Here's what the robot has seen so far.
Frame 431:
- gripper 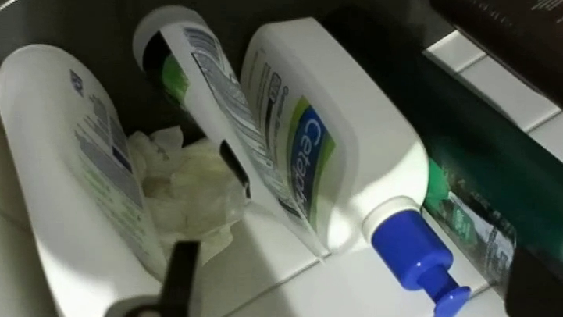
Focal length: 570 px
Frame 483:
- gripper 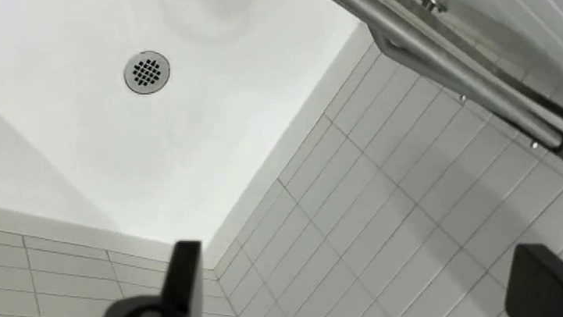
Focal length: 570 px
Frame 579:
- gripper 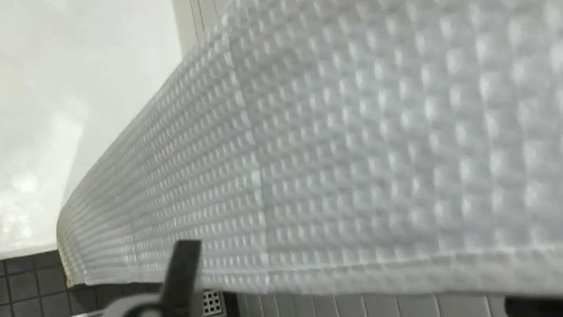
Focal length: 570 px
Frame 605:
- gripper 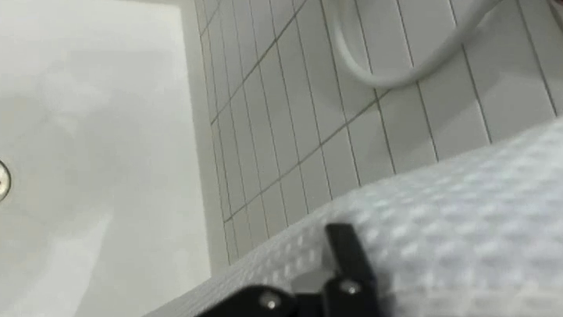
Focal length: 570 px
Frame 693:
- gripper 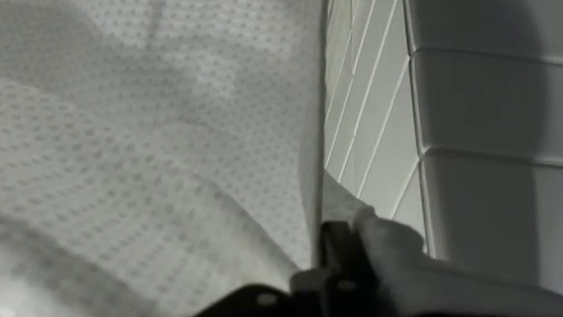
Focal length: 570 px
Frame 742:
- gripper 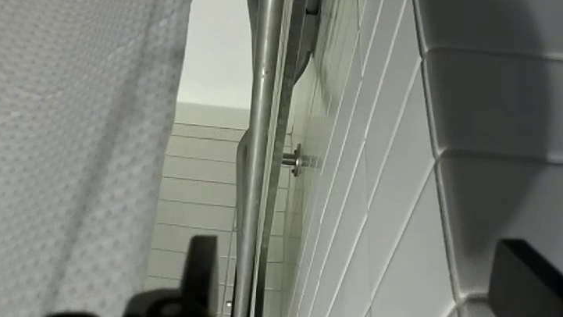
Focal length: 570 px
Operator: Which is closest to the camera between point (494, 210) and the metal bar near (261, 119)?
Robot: point (494, 210)
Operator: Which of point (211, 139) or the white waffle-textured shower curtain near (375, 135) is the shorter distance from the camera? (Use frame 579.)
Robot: the white waffle-textured shower curtain near (375, 135)
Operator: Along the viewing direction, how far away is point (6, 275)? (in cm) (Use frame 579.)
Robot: 106.8 centimeters
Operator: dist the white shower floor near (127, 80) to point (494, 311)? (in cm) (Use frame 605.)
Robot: 141.1 centimeters
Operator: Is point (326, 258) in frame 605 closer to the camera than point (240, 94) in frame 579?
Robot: yes
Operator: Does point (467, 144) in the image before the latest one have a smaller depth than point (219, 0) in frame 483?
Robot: yes
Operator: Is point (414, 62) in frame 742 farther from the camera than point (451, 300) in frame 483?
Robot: no
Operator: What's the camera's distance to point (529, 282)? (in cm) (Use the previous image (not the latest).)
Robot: 22.4 centimeters
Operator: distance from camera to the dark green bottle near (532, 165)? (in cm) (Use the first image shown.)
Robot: 27.6 centimeters
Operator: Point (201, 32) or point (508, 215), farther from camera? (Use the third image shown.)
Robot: point (201, 32)
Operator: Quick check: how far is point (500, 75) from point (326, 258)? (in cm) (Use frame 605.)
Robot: 54.7 centimeters
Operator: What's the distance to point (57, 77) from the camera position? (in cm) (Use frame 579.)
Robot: 119.8 centimeters
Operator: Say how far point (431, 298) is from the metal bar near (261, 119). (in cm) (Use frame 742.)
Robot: 46.1 centimeters
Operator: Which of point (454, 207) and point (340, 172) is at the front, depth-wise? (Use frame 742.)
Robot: point (454, 207)
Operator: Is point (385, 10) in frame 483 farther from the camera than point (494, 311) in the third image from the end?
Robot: yes
